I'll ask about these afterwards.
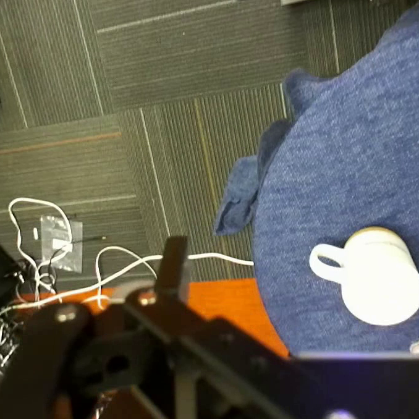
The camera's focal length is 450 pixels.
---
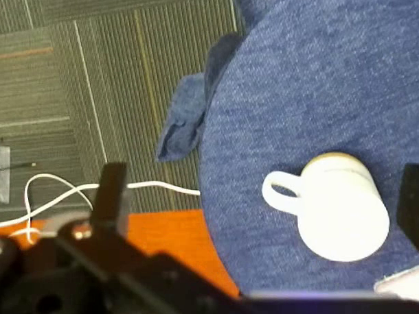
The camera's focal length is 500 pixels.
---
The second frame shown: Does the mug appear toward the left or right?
Right.
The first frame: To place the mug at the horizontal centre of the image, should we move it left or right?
Left.
